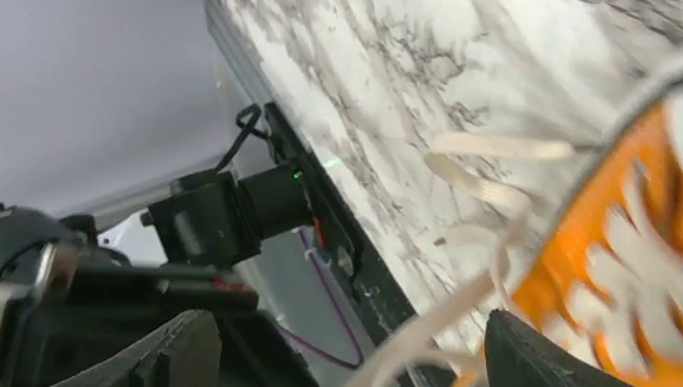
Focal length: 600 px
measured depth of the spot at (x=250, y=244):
552 millimeters
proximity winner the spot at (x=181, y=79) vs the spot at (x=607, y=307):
The spot at (x=607, y=307)
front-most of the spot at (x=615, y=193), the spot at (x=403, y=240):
The spot at (x=615, y=193)
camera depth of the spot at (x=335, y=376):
802 millimeters
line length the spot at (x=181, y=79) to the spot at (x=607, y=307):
710 millimeters
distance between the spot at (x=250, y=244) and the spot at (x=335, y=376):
330 millimeters
